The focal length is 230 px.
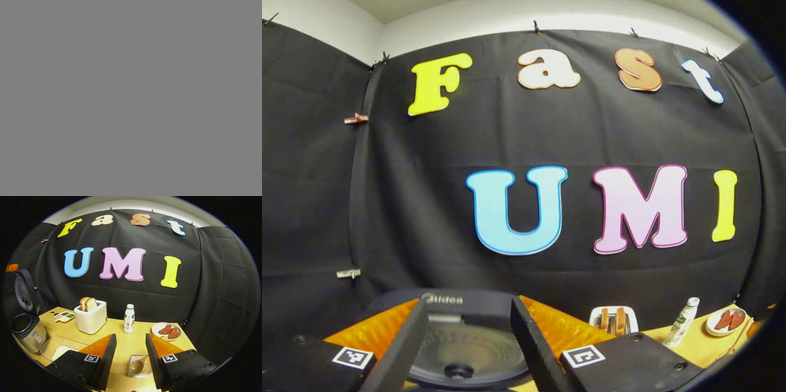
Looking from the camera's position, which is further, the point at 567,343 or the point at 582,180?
the point at 582,180

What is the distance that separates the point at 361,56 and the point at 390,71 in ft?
0.889

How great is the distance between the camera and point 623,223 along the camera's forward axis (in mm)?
697

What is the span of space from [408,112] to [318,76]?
47.2 cm

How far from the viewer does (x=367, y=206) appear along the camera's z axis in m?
0.759

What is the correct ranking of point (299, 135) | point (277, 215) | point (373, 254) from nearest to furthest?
1. point (277, 215)
2. point (299, 135)
3. point (373, 254)

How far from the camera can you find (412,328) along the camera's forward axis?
0.087 metres

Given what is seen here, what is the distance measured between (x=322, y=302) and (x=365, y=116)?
3.103ft

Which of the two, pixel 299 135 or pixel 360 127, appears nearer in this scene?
pixel 299 135

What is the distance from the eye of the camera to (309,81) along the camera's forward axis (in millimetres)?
466

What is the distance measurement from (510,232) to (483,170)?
0.792ft

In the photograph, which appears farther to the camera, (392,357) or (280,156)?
(280,156)

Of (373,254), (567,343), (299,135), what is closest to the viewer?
(567,343)

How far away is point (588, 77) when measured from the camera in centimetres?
75.9

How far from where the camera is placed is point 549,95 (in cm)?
75.8

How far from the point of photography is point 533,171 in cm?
71.5

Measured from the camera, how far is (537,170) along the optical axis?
2.348 ft

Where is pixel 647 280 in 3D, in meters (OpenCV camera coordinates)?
(0.453, 0.322, 0.663)

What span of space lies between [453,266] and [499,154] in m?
0.451

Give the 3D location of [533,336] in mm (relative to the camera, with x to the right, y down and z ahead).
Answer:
(9, 76, 90)

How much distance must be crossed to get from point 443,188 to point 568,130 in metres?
0.488

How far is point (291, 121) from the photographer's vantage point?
43.0cm

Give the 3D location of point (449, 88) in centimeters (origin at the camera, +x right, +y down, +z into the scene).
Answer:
(-27.7, -50.0, 78.7)
